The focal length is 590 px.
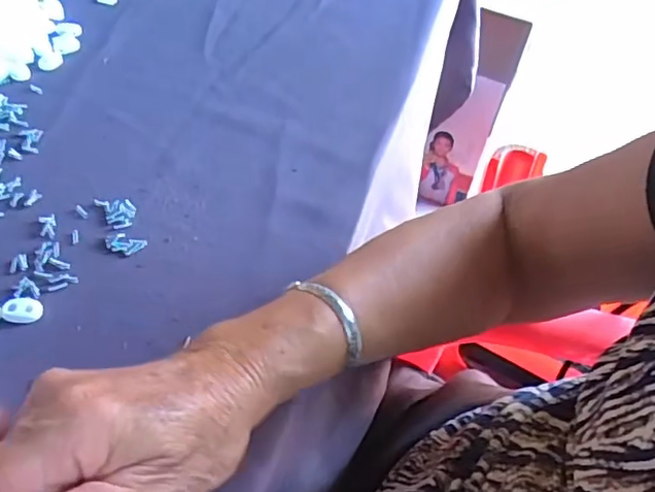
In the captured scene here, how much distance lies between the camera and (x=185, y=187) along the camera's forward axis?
433mm

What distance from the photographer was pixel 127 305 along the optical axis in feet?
1.184

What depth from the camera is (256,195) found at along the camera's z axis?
1.414ft

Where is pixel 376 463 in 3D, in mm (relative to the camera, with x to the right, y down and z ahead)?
(36, 158, 425)

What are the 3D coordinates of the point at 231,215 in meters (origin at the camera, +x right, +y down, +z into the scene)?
(-0.068, -0.022, 0.417)

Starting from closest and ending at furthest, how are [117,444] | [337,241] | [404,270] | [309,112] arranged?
[117,444], [404,270], [337,241], [309,112]

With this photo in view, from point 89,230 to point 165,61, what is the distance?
22.2 cm

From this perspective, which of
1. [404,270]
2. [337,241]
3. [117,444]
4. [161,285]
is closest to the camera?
[117,444]

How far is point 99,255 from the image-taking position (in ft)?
1.263

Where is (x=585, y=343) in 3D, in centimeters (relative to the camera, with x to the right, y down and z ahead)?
(17.9, 6.8, 40.8)

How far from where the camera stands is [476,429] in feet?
1.070

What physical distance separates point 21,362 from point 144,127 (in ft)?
0.723

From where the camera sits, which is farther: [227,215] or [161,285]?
[227,215]

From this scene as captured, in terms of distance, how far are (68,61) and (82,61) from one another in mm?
12

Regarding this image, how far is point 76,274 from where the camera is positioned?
1.215 ft

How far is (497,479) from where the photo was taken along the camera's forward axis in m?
0.272

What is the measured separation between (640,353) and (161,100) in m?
0.413

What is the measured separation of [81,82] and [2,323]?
0.250m

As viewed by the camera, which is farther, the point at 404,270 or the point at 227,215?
the point at 227,215

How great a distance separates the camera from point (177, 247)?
39.6 centimetres

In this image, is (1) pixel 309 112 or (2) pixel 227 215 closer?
(2) pixel 227 215

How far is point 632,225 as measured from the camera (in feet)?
0.990

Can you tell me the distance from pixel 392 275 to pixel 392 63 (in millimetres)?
330
